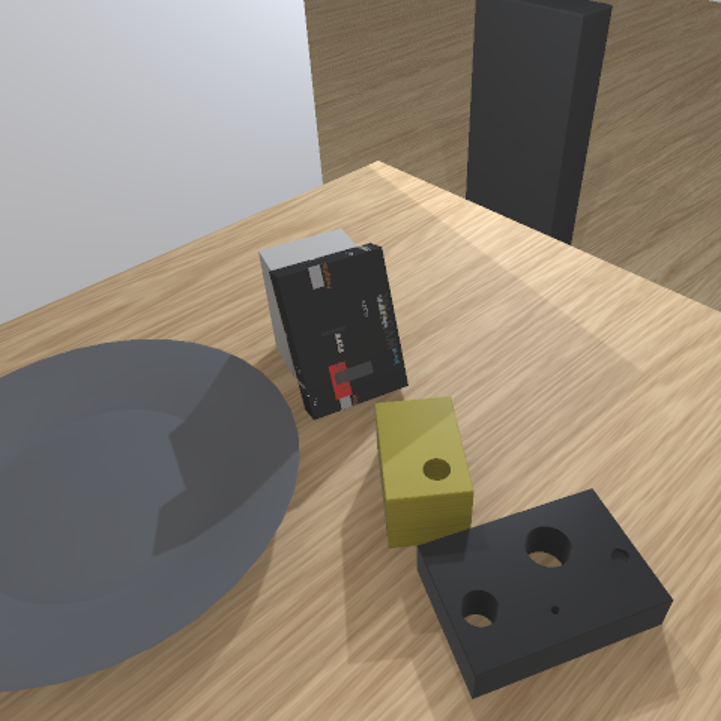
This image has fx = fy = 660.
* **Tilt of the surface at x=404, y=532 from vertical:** 0°
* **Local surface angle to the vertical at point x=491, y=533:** 90°
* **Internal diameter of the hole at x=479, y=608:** 0.020m
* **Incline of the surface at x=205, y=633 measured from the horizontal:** 0°
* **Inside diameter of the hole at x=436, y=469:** 0.016m
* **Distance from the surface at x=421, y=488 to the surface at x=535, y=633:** 0.093m
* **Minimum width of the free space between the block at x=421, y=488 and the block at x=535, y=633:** 0.008m
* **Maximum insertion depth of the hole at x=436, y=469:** 0.016m
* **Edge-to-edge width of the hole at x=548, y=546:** 0.026m
